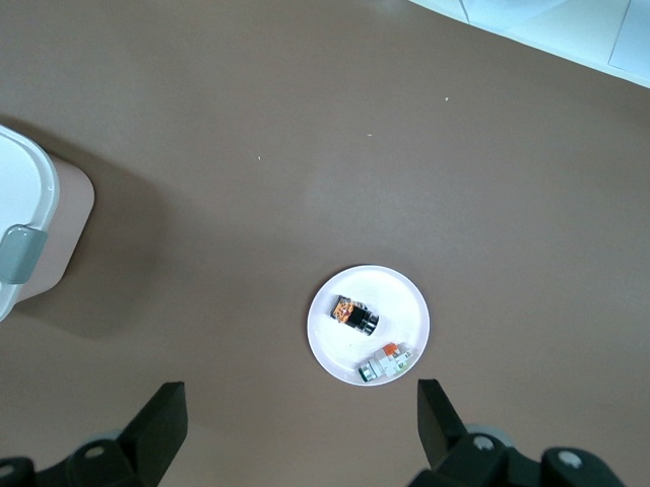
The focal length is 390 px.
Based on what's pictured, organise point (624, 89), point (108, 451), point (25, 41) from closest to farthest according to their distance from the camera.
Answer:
1. point (108, 451)
2. point (25, 41)
3. point (624, 89)

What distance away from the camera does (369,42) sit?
1.901 feet

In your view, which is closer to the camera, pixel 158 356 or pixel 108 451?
pixel 108 451

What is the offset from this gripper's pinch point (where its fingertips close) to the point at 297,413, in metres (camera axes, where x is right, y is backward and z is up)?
(-0.037, -0.447, -0.203)

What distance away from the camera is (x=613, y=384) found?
0.63 meters

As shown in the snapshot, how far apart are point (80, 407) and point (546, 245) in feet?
2.50

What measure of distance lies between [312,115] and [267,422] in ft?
1.56

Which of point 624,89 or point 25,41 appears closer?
point 25,41

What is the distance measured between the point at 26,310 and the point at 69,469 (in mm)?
621

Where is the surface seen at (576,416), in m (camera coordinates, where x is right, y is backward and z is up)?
(0.403, -0.630, -0.278)

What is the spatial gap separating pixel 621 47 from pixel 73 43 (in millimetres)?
820

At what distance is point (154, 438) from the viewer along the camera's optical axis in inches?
4.81

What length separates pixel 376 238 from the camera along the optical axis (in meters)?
0.60

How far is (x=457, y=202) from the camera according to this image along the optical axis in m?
0.60

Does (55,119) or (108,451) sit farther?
(55,119)

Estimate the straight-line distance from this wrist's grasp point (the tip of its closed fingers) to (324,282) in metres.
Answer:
0.44

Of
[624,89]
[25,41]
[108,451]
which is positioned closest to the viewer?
[108,451]

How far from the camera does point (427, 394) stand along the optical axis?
0.442 feet

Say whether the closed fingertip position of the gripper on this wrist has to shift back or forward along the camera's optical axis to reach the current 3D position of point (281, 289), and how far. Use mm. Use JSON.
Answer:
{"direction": "forward", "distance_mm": 434}

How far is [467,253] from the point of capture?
60.6cm

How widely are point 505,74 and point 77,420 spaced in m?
0.84

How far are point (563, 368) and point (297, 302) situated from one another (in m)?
0.44

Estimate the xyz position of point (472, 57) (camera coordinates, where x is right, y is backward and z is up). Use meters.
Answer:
(0.219, -0.588, 0.283)

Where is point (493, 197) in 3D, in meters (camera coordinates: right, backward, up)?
(0.255, -0.602, 0.074)

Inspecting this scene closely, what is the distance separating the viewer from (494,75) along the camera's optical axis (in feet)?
1.94

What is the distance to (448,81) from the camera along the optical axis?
0.59 m

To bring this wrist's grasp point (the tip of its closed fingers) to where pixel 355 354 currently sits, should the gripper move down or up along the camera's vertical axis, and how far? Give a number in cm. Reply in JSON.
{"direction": "down", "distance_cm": 10.9}
